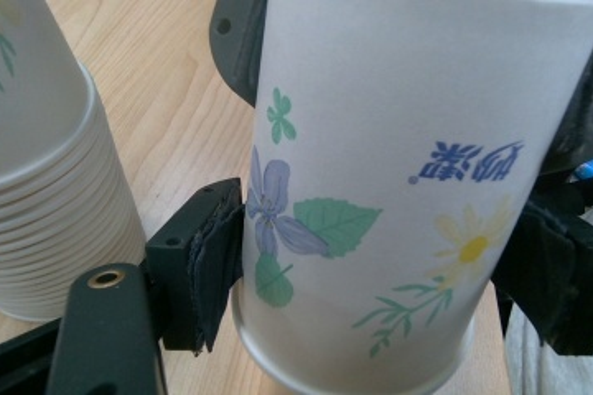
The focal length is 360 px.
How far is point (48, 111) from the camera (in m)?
0.099
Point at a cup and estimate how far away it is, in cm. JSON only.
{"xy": [389, 188], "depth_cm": 5.9}
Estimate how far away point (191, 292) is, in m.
0.071
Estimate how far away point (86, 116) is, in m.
0.114
